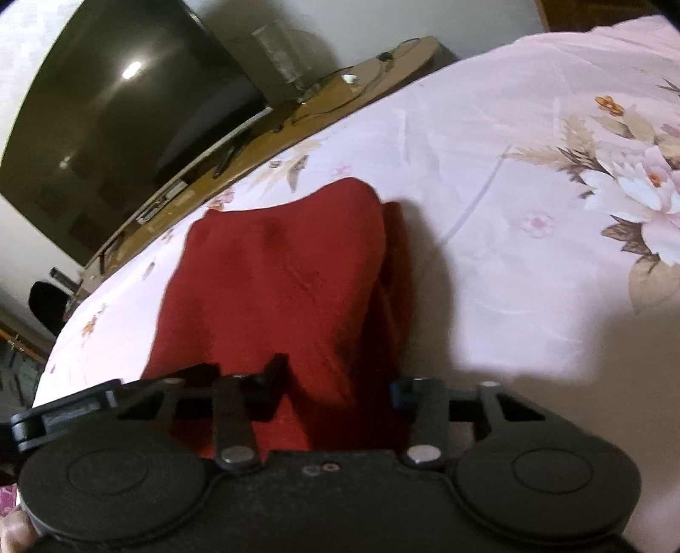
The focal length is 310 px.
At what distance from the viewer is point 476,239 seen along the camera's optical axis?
0.592 ft

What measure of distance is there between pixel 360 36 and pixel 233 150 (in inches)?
21.88

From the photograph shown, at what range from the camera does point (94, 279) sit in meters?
1.173

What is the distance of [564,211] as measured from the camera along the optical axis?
0.503 ft

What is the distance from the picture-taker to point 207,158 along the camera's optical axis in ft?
2.900

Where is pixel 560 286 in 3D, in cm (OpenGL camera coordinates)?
(12.2, 0.0, -13.5)

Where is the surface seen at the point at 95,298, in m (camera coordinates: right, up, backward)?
(-0.545, -0.028, -0.580)

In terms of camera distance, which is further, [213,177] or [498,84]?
[213,177]

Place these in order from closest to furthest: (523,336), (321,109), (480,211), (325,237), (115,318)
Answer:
(523,336) → (325,237) → (480,211) → (115,318) → (321,109)

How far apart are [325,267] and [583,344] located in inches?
5.31

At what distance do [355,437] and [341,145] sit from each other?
0.311 metres

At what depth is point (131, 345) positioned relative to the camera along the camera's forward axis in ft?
1.153

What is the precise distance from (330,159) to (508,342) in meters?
0.270

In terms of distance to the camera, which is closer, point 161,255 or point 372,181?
point 372,181

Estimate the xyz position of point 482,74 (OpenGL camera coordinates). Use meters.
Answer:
(0.181, 0.254, -0.280)

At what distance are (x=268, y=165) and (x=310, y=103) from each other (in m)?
0.497

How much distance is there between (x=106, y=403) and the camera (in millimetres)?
117

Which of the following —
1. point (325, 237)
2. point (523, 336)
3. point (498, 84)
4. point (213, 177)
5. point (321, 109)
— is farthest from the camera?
point (213, 177)

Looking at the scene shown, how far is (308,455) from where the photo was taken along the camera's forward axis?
2.23 inches

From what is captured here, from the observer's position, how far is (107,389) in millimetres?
120

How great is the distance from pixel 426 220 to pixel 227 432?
0.191 meters

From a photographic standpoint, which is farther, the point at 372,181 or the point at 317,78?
the point at 317,78

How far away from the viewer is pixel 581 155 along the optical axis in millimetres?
161
